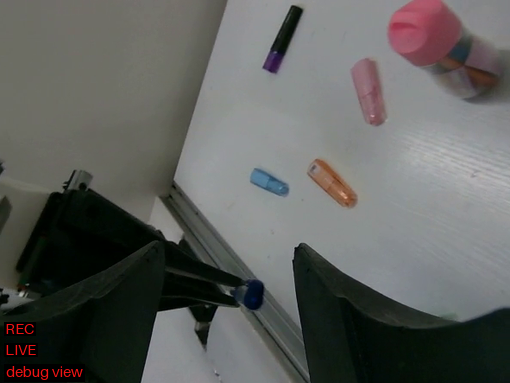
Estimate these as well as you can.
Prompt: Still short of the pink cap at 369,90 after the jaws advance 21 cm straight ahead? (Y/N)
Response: Y.

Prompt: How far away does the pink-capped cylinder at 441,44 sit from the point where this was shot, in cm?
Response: 24.7 cm.

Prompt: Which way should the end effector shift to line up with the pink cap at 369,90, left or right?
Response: Right.

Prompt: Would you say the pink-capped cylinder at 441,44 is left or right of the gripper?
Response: Right.

